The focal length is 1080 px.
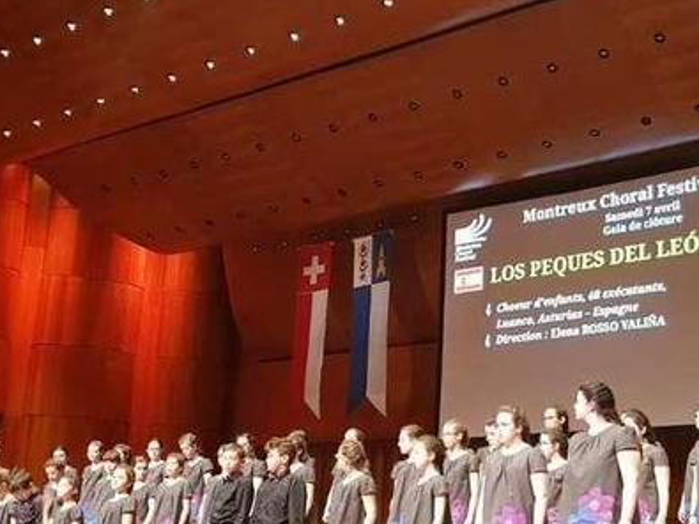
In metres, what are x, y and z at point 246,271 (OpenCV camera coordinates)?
(-1.30, 0.13, 14.17)

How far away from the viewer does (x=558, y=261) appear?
33.5 ft

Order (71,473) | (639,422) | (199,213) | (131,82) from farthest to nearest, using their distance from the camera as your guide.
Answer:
(199,213), (131,82), (71,473), (639,422)

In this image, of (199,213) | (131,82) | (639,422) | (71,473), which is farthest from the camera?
(199,213)

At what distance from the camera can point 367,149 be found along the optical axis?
1115 cm

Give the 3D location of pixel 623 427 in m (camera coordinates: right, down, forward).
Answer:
(1.32, 0.79, 5.06)

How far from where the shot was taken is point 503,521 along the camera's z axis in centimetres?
542

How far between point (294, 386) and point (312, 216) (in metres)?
1.96

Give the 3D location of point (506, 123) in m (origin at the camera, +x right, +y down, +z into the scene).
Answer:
(1.49, -1.31, 10.16)

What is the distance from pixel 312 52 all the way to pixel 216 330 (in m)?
6.53

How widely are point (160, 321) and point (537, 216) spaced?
6688mm

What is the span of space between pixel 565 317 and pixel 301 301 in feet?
12.9

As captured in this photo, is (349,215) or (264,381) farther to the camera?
(264,381)

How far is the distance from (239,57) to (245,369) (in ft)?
19.4

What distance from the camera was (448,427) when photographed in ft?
21.0

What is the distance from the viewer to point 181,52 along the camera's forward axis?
1024 cm

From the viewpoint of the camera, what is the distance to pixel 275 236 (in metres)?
13.7

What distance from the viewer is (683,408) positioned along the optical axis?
8947 mm

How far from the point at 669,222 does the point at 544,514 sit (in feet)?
16.4

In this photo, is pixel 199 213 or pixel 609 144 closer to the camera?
pixel 609 144

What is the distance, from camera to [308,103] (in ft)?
35.5

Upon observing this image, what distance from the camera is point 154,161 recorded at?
40.9 feet

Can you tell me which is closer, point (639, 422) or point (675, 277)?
point (639, 422)
